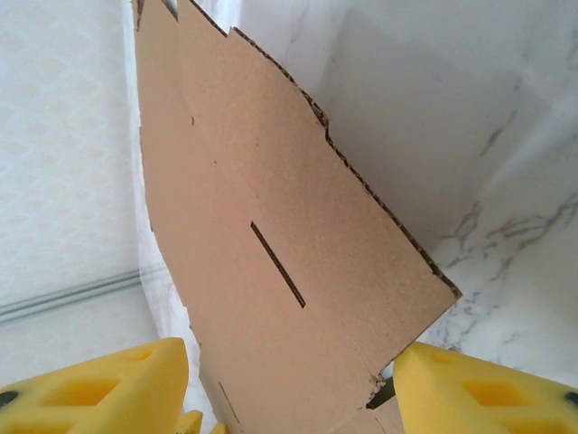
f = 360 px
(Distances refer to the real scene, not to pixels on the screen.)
The distance separating pixel x=398, y=108 and pixel x=226, y=23 is roughly 14.2 centimetres.
Out of pixel x=537, y=277 and pixel x=398, y=108, the one further from the camera is pixel x=398, y=108.
The photo places pixel x=97, y=75 at a depth of 50.2 centimetres.
Of the two, pixel x=86, y=119 and pixel x=226, y=23, the farther is pixel x=86, y=119.
In camera coordinates, pixel x=16, y=228 has a depth of 64.2 centimetres.
In this image, the depth of pixel x=532, y=305 is roughly 9.6 centimetres.
